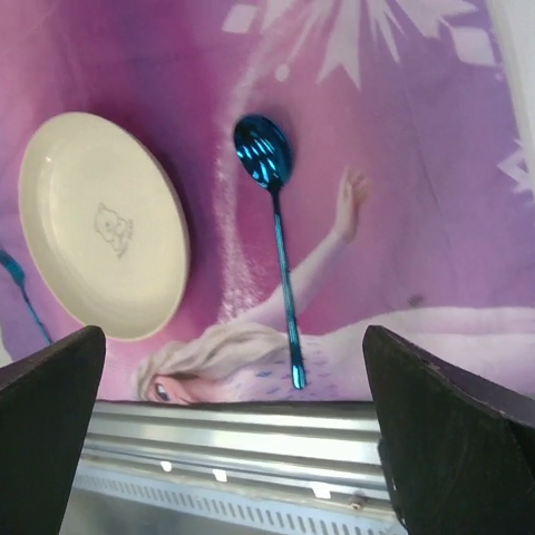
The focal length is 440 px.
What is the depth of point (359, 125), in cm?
26.1
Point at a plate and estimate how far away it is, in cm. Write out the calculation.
Pixel: (104, 223)
Edges: (67, 114), (142, 338)
Size in the image = sqrt((142 - 67)^2 + (338 - 114)^2) = 236 px
True size ≈ 19.7 cm
Depth = focal length * true size / size in the image = 440 * 19.7 / 236 = 36.7 cm
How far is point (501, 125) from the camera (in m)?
0.225
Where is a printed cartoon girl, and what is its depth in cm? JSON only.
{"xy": [517, 348], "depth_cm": 25.7}
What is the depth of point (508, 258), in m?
0.243
